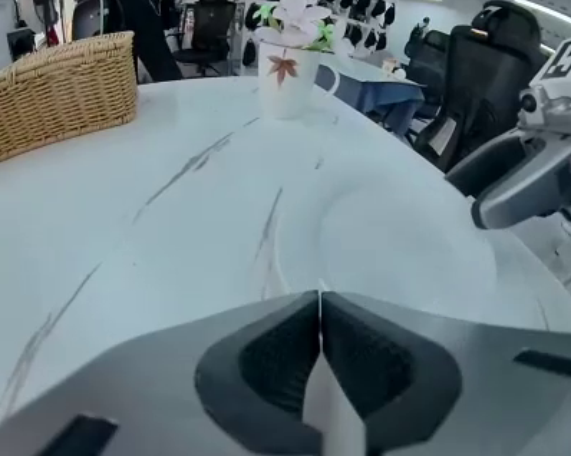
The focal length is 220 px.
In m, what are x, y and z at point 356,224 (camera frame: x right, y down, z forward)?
(0.056, -0.002, 0.166)

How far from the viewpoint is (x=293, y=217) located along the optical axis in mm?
166

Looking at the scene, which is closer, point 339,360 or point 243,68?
point 339,360

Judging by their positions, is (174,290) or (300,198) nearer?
(174,290)

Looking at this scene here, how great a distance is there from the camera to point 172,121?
240 mm

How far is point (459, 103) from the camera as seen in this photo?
2.025ft

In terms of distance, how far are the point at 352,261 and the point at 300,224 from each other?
0.152ft

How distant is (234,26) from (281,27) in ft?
8.35

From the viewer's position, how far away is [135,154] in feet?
0.64

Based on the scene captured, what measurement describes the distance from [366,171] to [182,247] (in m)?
0.18

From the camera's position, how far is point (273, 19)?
0.558 feet

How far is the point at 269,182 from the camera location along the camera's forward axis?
0.19 m

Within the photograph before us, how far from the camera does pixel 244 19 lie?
1503 mm

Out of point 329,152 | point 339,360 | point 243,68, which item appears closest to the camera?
point 339,360

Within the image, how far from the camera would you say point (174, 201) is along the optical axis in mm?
164

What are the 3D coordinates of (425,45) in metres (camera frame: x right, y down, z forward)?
(1.297, -1.694, 1.309)

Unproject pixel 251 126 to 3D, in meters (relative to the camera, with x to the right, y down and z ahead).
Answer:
(-0.044, -0.122, 0.247)

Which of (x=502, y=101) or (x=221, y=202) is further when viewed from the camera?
(x=502, y=101)

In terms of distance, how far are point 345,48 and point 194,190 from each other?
23.7 centimetres

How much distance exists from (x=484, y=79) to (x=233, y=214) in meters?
0.96

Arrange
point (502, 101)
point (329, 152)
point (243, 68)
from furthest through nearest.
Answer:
point (243, 68) > point (502, 101) > point (329, 152)

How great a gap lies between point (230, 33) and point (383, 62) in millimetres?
1848

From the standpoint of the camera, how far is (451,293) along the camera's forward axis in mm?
130
